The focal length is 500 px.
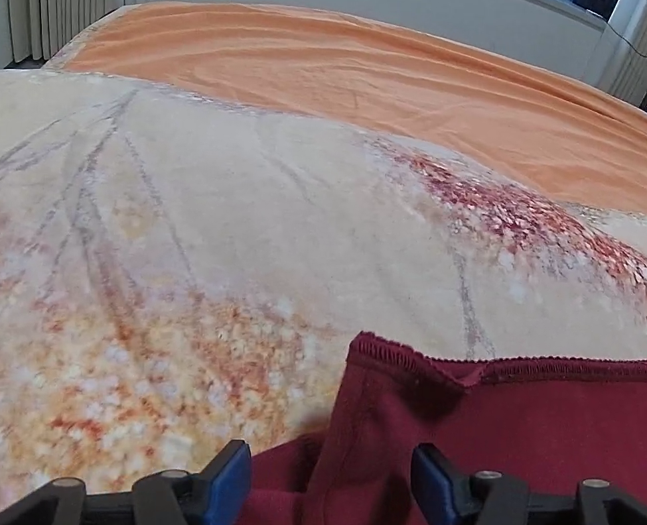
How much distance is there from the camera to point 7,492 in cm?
12.6

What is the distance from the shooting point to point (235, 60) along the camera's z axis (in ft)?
2.38

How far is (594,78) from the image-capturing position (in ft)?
7.25

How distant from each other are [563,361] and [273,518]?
0.15 metres

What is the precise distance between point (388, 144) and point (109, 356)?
21.1 centimetres

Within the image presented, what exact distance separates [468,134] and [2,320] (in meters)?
0.67

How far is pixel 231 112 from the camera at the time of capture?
0.29 metres

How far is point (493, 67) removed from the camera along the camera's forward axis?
3.137 ft

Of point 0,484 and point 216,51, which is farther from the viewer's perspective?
point 216,51

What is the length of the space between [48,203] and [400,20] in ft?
7.10

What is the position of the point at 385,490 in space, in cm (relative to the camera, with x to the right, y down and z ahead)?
(2.0, 7.4, 15.0)

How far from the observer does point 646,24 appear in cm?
186.3

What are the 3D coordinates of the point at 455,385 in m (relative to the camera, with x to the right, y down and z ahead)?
(0.048, 0.044, 0.172)

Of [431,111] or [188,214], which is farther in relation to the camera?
[431,111]

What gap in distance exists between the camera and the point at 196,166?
0.24 meters

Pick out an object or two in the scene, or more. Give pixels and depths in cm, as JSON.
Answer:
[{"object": "floral blanket", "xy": [126, 272], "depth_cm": 19.3}, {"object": "dark red garment", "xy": [592, 445], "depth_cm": 19.5}]

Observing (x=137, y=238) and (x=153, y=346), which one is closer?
(x=153, y=346)

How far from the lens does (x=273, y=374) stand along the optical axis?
190 mm
